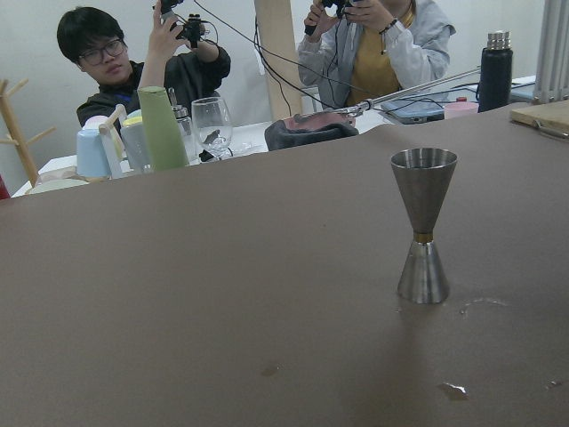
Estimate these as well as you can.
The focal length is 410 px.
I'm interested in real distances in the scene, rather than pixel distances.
How far is the spot at pixel (160, 291) from the spot at pixel (465, 162)?
Answer: About 44.8 centimetres, straight-line.
Estimate the true distance between the spot at pixel (269, 303) and the spot at pixel (425, 164).
Answer: approx 17.1 centimetres
Please report the distance between the lens and the spot at pixel (22, 208).
Answer: 64.2 centimetres, roughly.
Quick one: depth of the spot at pixel (465, 162)?
Answer: It's roughly 58.9 centimetres from the lens.
Report the depth value at the spot at pixel (425, 164).
Answer: 31.6 centimetres from the camera.
Given the spot at pixel (444, 410) and the spot at pixel (160, 291), return the one farther from the camera.
Answer: The spot at pixel (160, 291) is the farther one.
Judge whether the spot at pixel (269, 303) lies more than 20 centimetres away from the camera. Yes or no?
Answer: Yes.
If I'm looking through this camera, how far away is the spot at pixel (513, 305)?
Answer: I'd say 31.6 centimetres.
